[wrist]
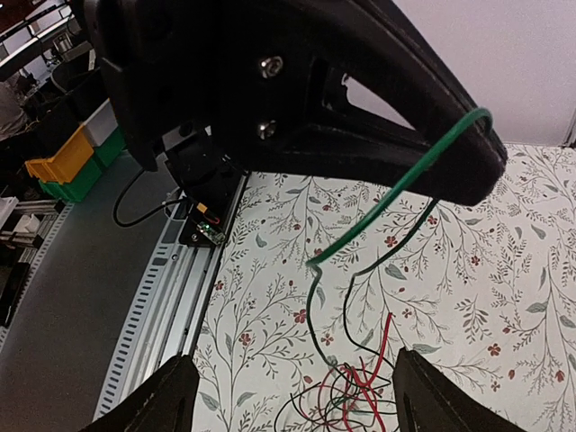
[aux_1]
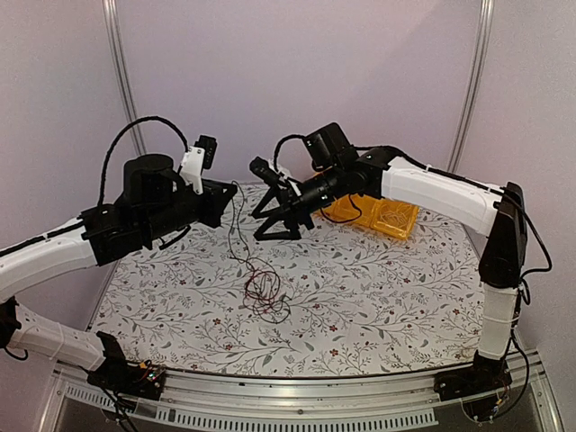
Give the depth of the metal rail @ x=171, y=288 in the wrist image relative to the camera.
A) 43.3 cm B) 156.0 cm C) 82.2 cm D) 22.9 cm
A
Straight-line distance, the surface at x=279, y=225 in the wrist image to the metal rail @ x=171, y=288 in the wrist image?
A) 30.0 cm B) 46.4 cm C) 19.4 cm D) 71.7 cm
C
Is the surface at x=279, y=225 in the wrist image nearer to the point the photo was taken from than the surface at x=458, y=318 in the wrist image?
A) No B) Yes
A
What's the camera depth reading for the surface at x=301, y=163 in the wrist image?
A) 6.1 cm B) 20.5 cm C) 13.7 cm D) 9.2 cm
D
